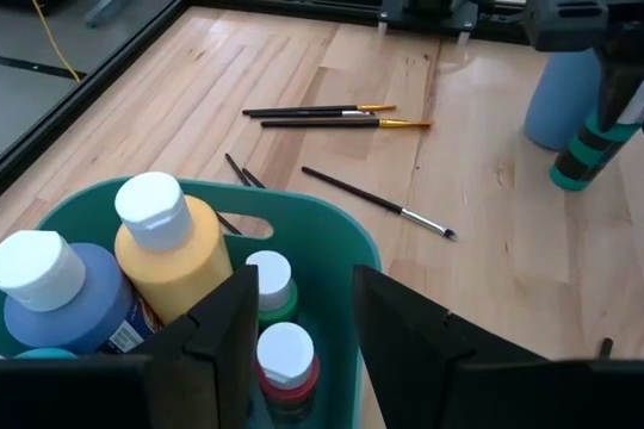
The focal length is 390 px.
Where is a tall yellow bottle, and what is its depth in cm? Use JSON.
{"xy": [171, 254], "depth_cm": 16.8}
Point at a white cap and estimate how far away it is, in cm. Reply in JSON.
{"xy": [36, 268], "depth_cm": 13.9}
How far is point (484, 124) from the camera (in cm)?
41.2
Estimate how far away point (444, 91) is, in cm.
45.2
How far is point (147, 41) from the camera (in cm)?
54.9
